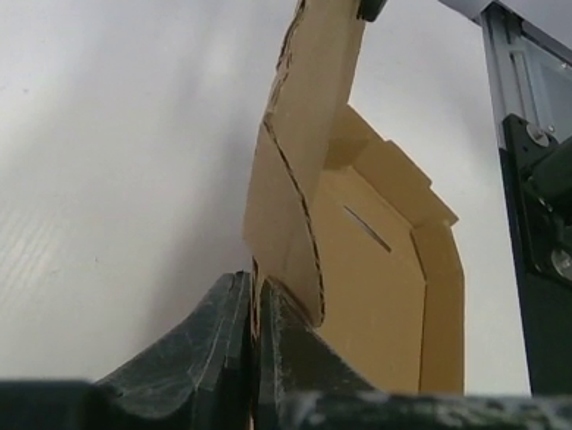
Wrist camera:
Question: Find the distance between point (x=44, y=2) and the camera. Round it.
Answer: 0.38 m

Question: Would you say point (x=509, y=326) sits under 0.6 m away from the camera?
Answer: yes

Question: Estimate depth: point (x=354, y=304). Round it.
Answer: 0.34 m

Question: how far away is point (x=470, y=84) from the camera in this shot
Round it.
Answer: 0.60 m

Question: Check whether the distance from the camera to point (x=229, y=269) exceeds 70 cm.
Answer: no

